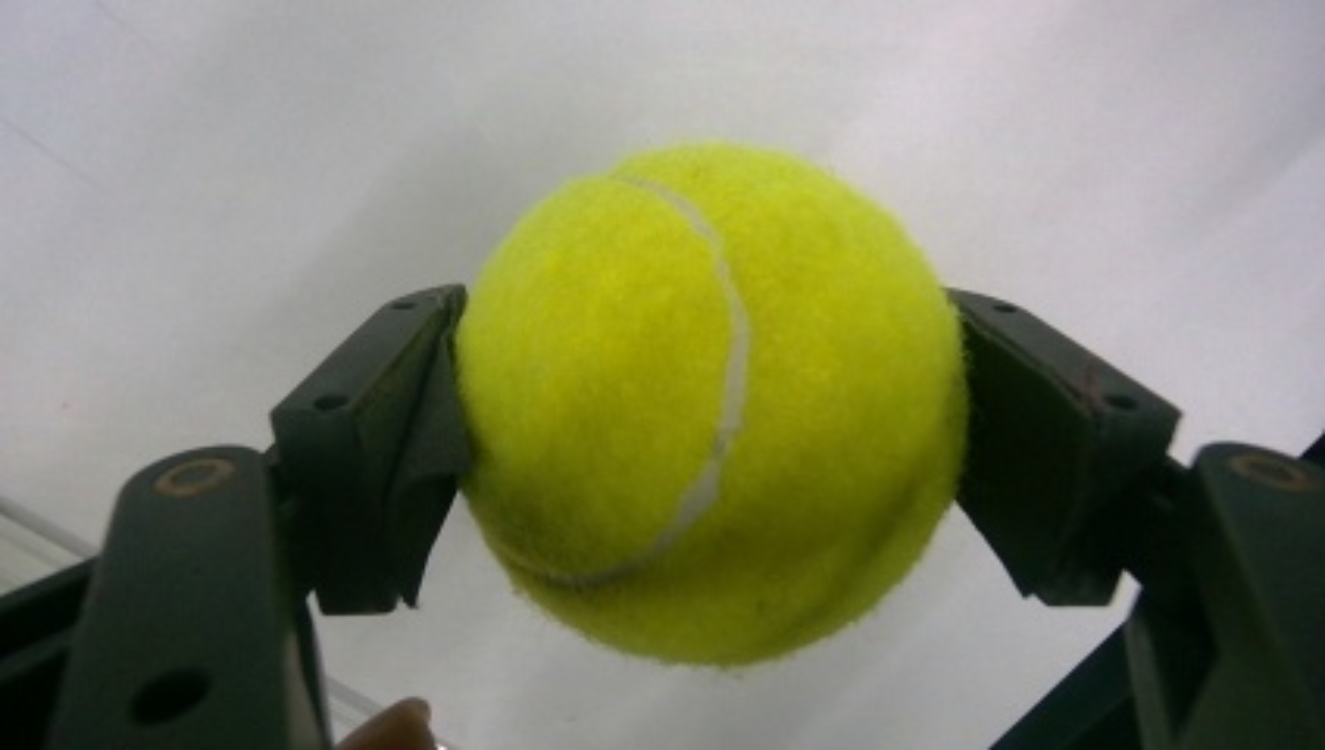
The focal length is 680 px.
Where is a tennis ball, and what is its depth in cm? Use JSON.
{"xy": [710, 339], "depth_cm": 7.1}
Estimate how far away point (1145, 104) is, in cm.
16.0
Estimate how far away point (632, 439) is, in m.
0.07
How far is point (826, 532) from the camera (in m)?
0.07
